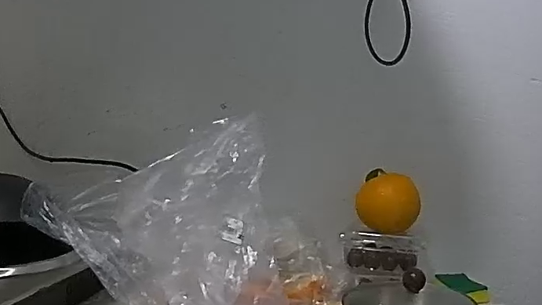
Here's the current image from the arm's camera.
<question>Would the test x < width / 2 evaluate to true for the orange at (387, 201)?
1. yes
2. no</question>
<answer>2</answer>
<question>The orange at (387, 201) sits toward which compass direction, east or west, if this photo was taken with the camera level and looking south?
1. east
2. west</question>
<answer>2</answer>
